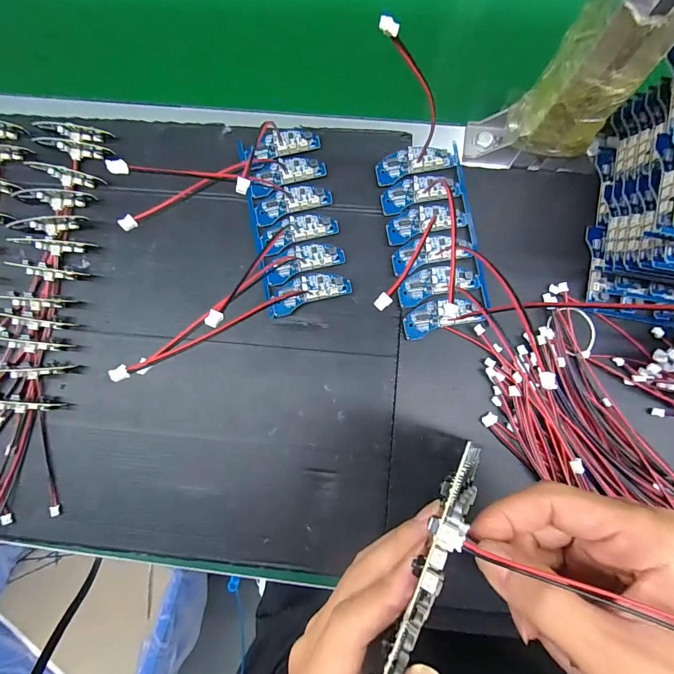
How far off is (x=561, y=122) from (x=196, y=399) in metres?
0.340

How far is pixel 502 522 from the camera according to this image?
16.5 centimetres

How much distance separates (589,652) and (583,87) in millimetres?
290

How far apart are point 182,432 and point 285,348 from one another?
106mm

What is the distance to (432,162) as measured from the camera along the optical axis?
306mm

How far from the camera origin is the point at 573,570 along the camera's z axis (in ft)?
0.560

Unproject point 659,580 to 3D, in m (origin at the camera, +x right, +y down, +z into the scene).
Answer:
(0.115, 0.087, 0.133)

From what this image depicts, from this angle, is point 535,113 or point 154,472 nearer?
point 535,113

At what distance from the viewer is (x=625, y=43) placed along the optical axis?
203mm

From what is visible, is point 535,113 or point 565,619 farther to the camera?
point 535,113

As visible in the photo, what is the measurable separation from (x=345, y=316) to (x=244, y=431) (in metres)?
0.123

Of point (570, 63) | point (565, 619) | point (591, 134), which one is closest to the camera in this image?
point (565, 619)

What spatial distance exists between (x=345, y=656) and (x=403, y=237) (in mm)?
264

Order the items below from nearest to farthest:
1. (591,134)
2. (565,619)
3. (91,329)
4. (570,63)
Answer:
(565,619), (570,63), (591,134), (91,329)

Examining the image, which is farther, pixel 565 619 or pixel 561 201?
pixel 561 201

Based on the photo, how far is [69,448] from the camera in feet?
0.976

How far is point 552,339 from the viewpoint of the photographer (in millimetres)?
284

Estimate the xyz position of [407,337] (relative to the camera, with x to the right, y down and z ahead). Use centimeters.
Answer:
(5.6, 0.0, 29.4)

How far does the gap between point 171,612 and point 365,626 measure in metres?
0.772

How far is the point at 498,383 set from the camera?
286 mm

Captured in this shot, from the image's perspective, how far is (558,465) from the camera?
0.278 metres

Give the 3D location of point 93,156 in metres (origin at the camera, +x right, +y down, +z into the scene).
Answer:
(-0.216, -0.160, 0.328)

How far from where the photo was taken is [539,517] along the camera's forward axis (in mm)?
159
